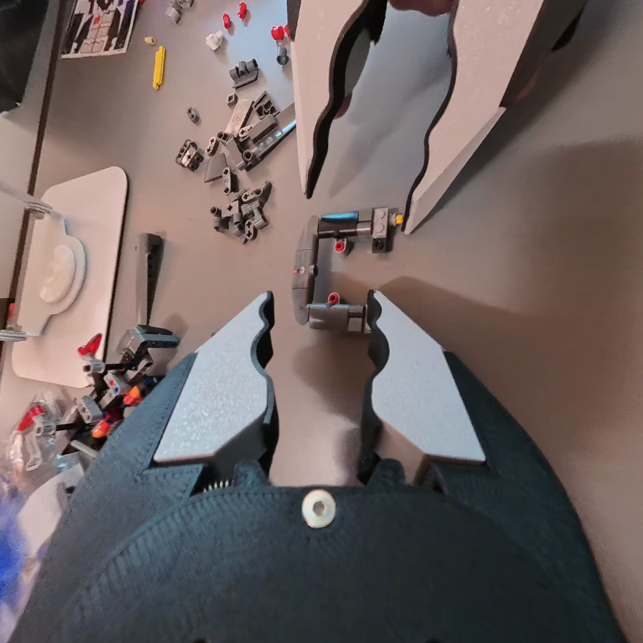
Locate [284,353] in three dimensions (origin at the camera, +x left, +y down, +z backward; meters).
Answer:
(0.025, 0.021, -0.182)

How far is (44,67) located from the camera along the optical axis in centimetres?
38.3

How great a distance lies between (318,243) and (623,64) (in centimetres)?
16.9

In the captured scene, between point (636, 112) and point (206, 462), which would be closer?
point (206, 462)

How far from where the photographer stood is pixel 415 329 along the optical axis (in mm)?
103

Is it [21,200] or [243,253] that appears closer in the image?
[243,253]

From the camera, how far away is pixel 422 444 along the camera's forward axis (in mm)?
64

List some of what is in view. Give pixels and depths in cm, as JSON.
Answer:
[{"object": "yellow bar", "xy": [159, 68], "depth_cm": 26.8}, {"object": "C-shaped grey brick assembly", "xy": [306, 271], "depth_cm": 16.8}, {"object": "counter", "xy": [521, 313], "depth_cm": 13.4}, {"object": "white tray", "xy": [104, 215], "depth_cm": 27.7}, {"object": "half-built model", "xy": [115, 375], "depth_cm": 20.0}]

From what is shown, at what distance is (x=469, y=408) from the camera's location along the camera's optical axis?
2.85 inches

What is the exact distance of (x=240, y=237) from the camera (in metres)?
0.206

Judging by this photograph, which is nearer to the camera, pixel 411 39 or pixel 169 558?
pixel 169 558

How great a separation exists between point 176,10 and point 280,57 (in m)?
0.167

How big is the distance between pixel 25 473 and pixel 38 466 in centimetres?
1.6

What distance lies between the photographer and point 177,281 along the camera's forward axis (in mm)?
230

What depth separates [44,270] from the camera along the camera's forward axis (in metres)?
0.296

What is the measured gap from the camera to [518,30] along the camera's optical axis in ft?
0.289

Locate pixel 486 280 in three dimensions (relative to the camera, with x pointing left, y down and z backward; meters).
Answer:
(-0.086, -0.022, -0.141)

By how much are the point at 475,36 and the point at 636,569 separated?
0.212m
